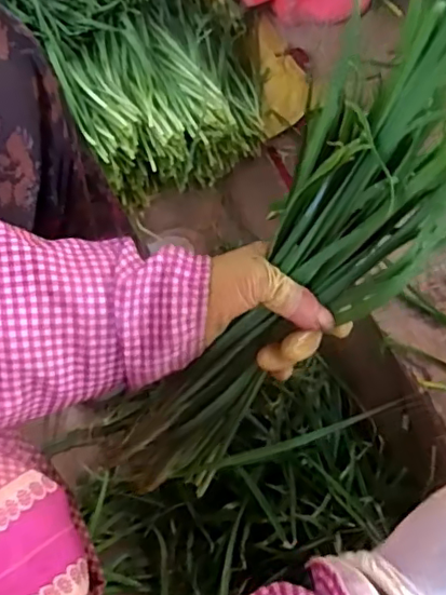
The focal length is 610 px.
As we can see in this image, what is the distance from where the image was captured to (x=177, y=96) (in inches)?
29.80

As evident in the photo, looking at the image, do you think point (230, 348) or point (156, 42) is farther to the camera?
point (156, 42)

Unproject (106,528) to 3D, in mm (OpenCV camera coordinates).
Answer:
(-125, 247, 672)

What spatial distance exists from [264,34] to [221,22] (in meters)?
0.073

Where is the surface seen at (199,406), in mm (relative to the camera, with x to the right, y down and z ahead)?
(-16, 72, 414)

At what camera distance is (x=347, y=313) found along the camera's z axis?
0.382 m

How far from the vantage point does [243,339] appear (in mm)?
399

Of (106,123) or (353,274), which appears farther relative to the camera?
(106,123)

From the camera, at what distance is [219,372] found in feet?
1.336

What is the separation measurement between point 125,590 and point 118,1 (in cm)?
71.7

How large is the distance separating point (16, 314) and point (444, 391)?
14.14 inches

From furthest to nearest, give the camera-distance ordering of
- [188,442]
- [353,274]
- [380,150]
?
[188,442]
[353,274]
[380,150]

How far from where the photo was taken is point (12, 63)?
354 mm

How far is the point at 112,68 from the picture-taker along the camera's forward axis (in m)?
0.763

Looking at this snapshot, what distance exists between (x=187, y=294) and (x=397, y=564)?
18.0 centimetres

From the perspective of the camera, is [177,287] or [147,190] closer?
[177,287]

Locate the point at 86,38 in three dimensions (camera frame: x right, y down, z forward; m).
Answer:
(-0.177, -0.339, 0.780)

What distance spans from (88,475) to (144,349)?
377 mm

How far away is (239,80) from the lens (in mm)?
881

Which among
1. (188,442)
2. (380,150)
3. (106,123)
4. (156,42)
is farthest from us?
(156,42)

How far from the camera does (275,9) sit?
0.943 meters

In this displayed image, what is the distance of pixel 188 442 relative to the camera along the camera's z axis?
0.422 m

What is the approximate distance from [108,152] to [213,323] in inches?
16.08
